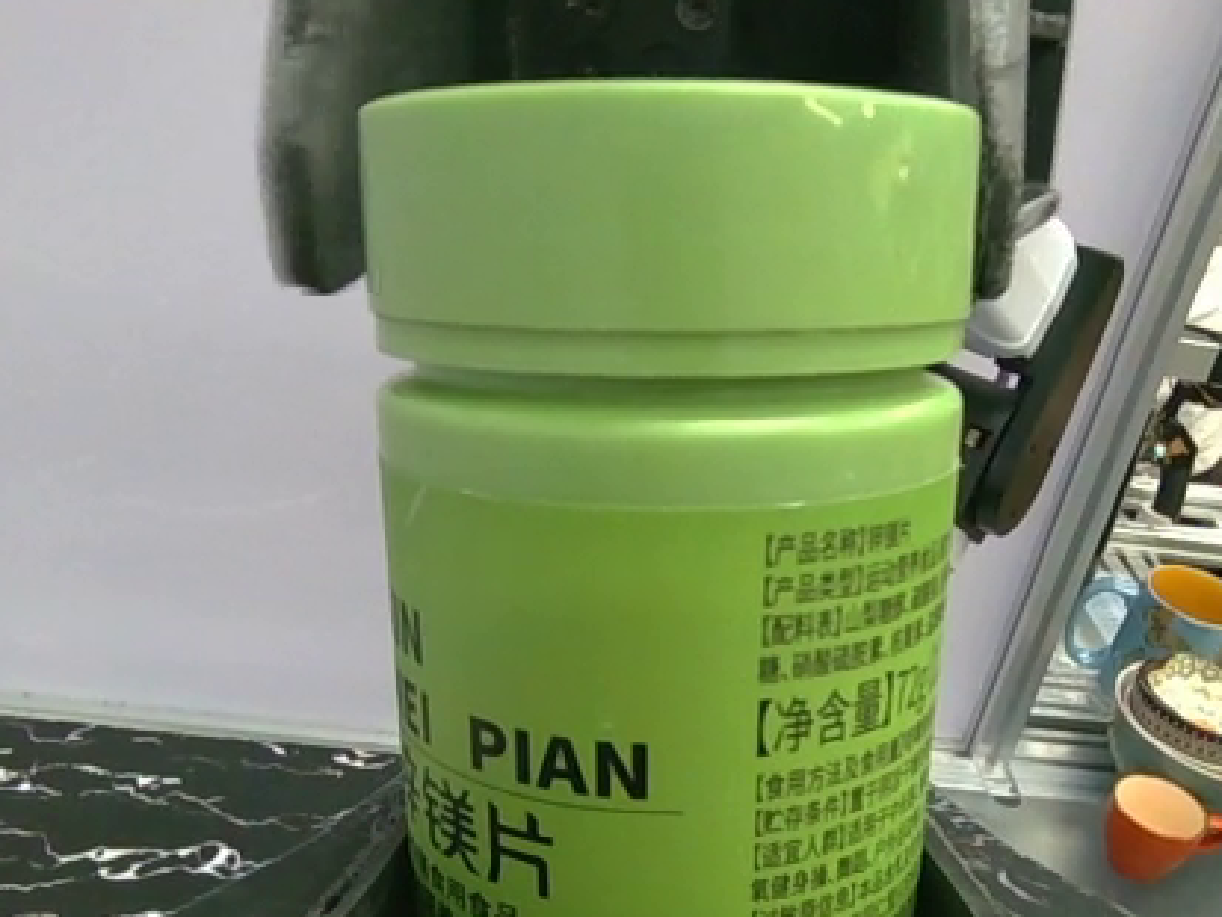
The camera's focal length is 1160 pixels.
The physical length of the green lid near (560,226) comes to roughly 4.5cm.
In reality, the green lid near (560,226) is 1.8cm wide.
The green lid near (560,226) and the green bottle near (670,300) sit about 0.8cm from each other.
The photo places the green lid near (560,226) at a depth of 7.4cm.
